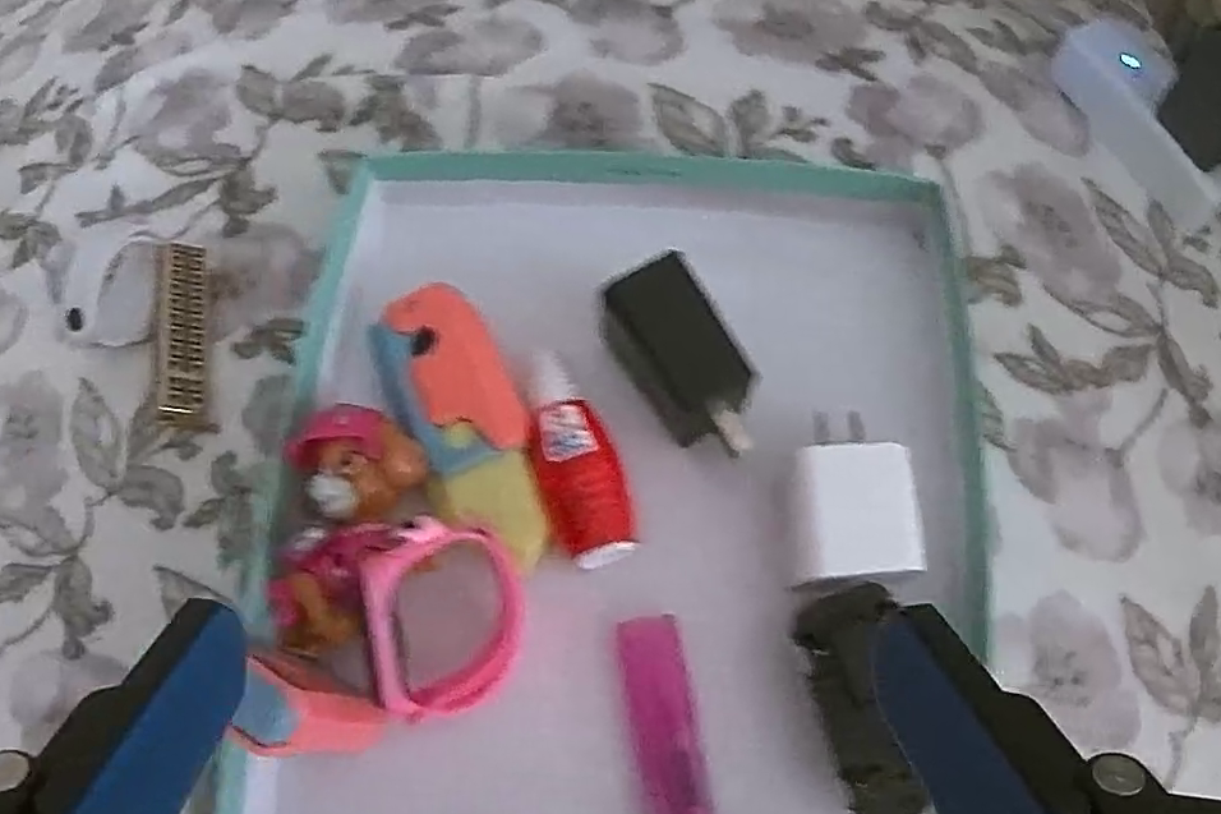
the red bottle near x=577, y=468 physical width: 3 cm
the red bottle near x=577, y=468 / the pink lighter near x=649, y=647 distance: 6 cm
